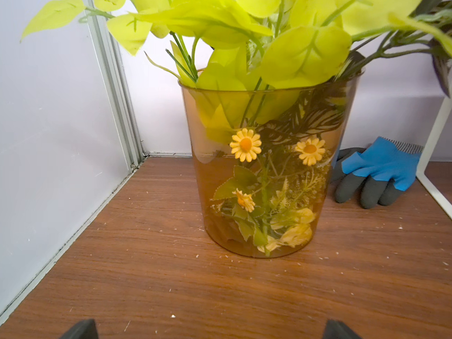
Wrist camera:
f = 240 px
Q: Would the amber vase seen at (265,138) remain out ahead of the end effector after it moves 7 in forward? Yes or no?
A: no
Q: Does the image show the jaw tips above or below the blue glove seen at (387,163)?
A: The jaw tips appear below the blue glove seen at (387,163) in the image.
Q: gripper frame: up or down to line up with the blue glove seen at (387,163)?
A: You'd move down.
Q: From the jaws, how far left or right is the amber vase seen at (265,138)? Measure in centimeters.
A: It comes to 5.0 cm right.
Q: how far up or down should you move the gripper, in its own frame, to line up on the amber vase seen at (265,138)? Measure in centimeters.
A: It's 3.7 cm up in the gripper's frame.
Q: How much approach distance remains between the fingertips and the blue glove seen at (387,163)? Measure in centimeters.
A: Estimated 25.6 cm.
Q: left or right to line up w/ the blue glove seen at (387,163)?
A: It's right for the blue glove seen at (387,163).
